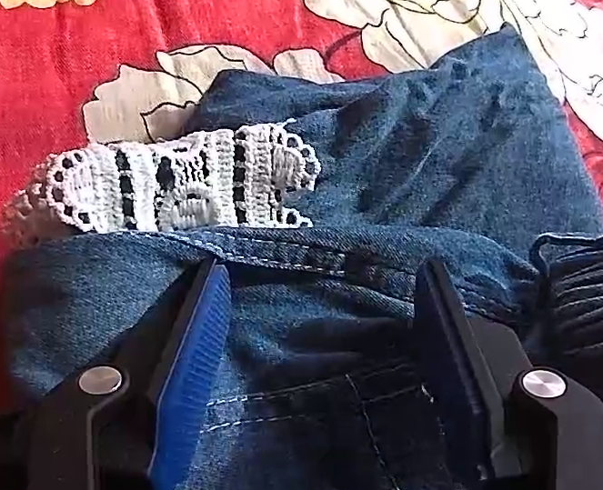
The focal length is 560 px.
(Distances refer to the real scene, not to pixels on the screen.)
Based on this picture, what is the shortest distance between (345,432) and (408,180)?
0.230ft

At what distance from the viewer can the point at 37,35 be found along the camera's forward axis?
0.159m

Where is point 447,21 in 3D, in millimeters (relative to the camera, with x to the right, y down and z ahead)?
(64, -95, 222)

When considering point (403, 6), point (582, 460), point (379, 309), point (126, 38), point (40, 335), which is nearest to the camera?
point (582, 460)

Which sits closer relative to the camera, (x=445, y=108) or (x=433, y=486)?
(x=433, y=486)

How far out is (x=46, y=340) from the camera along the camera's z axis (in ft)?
0.319

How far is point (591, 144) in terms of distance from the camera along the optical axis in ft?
0.695

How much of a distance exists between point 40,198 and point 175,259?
30 millimetres

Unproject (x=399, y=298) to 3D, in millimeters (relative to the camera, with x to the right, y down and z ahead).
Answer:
(21, 12, 121)

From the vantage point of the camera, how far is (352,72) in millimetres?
193

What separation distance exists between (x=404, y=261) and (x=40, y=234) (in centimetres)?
7.8

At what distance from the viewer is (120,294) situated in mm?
99

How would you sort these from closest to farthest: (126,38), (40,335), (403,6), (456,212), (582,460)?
(582,460) → (40,335) → (456,212) → (126,38) → (403,6)

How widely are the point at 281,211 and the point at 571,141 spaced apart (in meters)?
0.107

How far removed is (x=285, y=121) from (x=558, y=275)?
8.1cm

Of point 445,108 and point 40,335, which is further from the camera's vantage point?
point 445,108

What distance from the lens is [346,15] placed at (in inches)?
8.10

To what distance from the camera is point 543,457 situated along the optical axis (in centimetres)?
6.6

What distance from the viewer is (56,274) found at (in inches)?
3.90

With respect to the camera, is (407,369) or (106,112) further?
(106,112)

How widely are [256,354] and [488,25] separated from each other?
0.190m

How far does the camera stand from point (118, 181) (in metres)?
0.109

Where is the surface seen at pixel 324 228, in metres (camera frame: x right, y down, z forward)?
(0.005, -0.004, 0.124)
